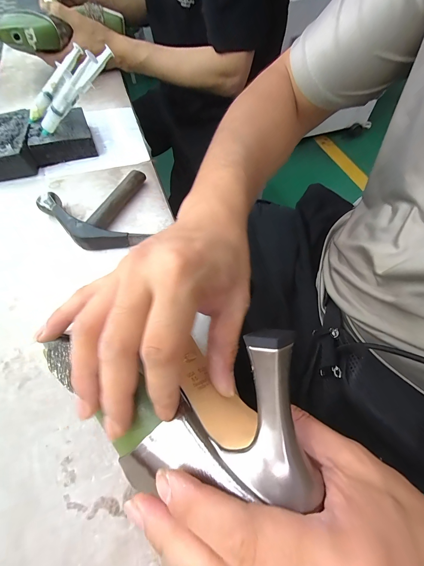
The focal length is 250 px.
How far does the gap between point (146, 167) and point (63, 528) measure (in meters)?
0.41

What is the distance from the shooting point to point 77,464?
0.20m

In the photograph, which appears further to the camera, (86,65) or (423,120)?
(86,65)

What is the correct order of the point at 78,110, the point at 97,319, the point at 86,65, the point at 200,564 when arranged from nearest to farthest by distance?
1. the point at 200,564
2. the point at 97,319
3. the point at 86,65
4. the point at 78,110

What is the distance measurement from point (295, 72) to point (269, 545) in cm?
36.8

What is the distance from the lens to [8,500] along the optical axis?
19.2 cm

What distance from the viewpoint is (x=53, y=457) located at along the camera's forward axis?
0.20 metres

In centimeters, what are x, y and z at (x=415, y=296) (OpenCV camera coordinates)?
(18.5, 1.2, 22.8)

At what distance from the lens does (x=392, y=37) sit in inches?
8.18

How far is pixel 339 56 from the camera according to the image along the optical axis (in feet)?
0.77

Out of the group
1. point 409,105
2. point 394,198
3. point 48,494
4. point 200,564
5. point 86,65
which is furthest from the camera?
point 86,65

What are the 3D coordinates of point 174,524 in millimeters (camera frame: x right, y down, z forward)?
(-17, 113, 117)

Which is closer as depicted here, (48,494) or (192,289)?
(192,289)

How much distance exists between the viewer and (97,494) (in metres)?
0.19

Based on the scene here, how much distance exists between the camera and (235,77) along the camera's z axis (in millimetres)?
534

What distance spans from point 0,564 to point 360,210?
1.601ft

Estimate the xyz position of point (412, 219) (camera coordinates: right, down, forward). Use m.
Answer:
(0.196, -0.062, 0.244)

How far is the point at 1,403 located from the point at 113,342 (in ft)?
0.59

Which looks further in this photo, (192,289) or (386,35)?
(386,35)

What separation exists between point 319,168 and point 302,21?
2.487ft

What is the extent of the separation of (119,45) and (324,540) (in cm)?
73.7

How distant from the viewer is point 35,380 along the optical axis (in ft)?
0.77

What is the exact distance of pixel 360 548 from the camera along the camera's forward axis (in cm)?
9.6
